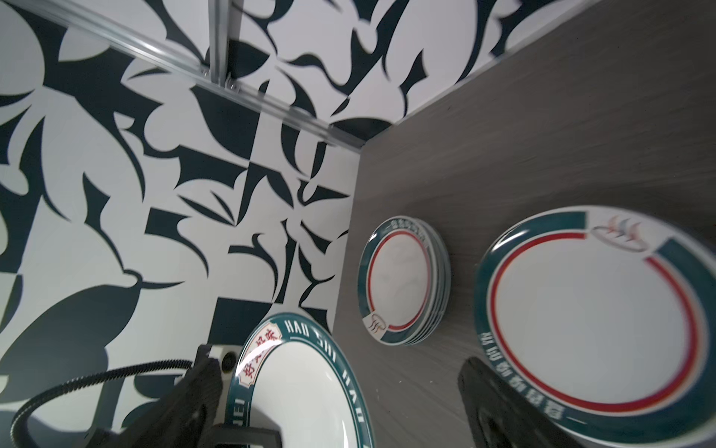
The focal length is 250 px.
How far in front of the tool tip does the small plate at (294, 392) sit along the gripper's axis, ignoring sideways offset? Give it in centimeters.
around 7.1 cm
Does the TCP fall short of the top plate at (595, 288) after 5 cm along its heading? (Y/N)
Y
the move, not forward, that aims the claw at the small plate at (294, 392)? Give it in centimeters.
3.9 cm to the left, then 12.9 cm down
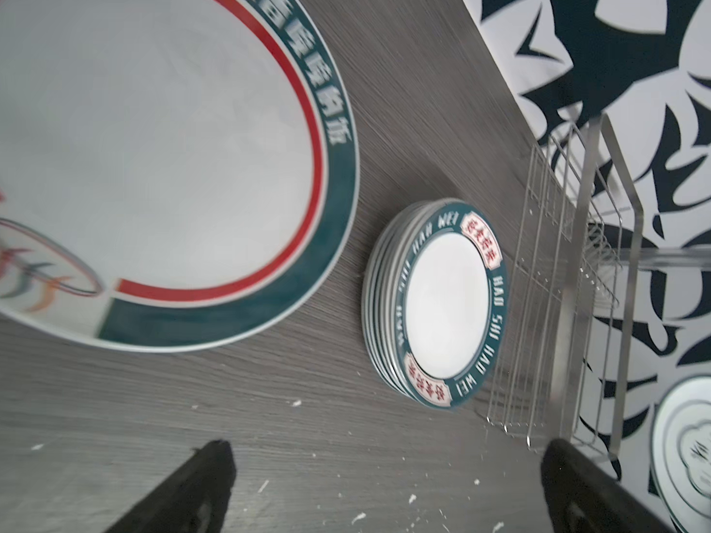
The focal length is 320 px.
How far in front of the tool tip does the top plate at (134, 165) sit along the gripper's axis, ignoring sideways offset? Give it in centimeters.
around 10.5 cm
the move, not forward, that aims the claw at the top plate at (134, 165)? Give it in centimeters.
12.0 cm to the left, then 6.1 cm up
